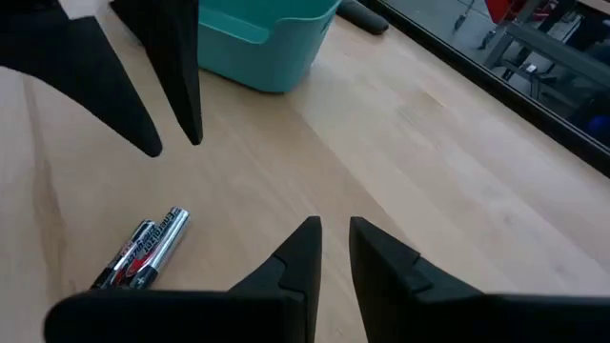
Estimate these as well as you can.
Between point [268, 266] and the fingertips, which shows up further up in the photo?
the fingertips

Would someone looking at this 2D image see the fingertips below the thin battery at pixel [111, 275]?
no

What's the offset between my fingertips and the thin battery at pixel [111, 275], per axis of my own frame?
left by 4.2 inches, then down by 1.7 inches, then forward by 1.0 inches

